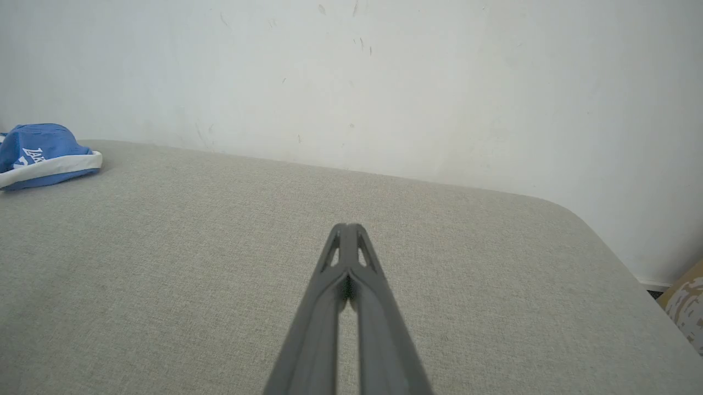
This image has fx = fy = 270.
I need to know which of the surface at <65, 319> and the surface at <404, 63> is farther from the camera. The surface at <404, 63>
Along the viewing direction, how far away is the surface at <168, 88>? 24.5 inches
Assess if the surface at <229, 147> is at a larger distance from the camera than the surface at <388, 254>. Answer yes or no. Yes
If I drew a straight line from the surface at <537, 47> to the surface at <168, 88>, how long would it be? 30.5 inches
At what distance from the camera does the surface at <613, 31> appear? 16.8 inches
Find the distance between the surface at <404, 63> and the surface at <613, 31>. 13.9 inches
